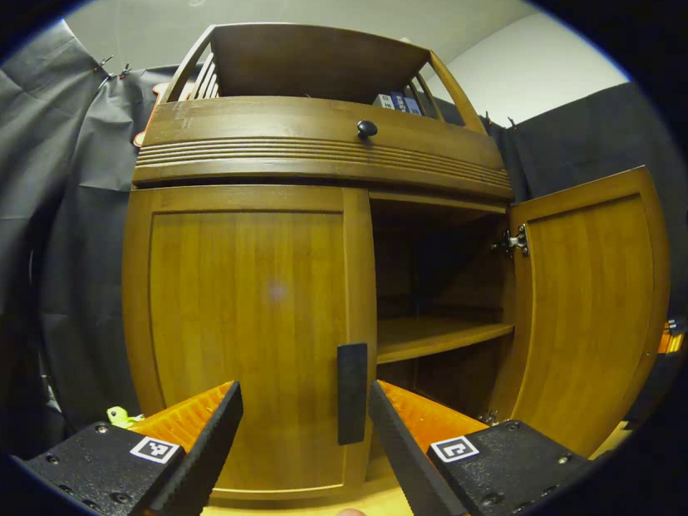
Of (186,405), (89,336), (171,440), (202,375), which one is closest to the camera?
(171,440)

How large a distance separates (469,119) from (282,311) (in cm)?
55.2

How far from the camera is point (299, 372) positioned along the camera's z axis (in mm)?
244

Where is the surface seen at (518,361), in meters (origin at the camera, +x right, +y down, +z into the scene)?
(0.284, 0.178, 0.323)

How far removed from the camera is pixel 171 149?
22.8 cm

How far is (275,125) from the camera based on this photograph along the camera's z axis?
0.27 metres

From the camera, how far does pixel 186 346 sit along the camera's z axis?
0.21m

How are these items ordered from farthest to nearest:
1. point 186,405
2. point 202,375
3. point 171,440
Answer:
point 202,375
point 186,405
point 171,440

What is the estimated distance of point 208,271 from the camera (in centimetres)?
22.7

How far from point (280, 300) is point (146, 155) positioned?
0.24 metres

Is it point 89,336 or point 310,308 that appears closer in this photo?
point 310,308

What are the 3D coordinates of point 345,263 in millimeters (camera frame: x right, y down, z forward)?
(1, 7, 273)

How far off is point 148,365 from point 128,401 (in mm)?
537

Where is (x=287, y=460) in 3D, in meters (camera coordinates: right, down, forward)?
(-0.055, 0.278, 0.227)

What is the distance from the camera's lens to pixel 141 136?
552mm

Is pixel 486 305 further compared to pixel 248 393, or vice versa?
pixel 486 305

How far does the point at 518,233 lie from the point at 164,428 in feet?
1.54

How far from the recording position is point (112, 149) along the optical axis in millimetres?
467

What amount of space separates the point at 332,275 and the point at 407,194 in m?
0.15

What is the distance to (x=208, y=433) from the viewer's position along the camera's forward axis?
0.249 feet

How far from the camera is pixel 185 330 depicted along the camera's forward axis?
8.36 inches

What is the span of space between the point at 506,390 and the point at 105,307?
0.86 metres

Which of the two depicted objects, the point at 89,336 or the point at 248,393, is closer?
the point at 248,393
